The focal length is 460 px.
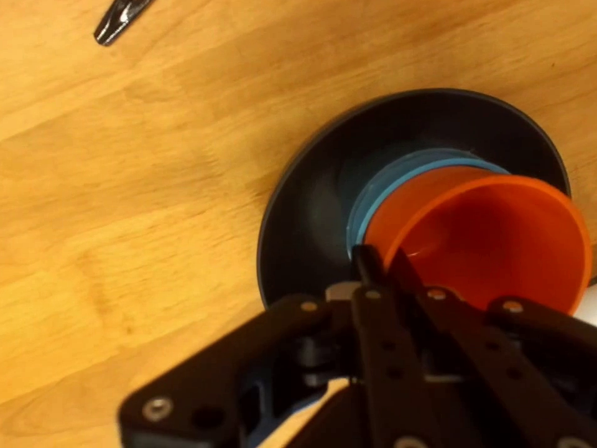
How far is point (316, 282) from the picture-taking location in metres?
0.29

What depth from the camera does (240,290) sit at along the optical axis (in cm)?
30.7

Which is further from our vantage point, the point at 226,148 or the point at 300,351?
the point at 226,148

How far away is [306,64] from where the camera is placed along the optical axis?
0.26 m

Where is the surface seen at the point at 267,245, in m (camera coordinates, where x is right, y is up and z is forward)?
(-0.016, -0.011, 0.231)

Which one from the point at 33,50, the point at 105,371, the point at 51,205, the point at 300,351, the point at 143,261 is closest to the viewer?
the point at 300,351

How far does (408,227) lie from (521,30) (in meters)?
0.18

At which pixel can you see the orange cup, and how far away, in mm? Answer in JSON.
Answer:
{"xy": [490, 236], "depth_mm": 216}

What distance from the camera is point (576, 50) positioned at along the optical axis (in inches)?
10.93

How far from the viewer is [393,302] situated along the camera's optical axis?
125mm

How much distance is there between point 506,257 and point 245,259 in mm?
158

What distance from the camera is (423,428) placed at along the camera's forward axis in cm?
7.2

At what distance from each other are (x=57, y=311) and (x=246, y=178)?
0.15 metres

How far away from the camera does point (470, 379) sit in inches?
3.65

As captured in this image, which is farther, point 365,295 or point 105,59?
point 105,59

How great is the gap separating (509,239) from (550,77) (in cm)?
13.6

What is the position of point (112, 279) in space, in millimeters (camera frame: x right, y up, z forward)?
(-119, -36, 289)

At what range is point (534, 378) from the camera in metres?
0.09
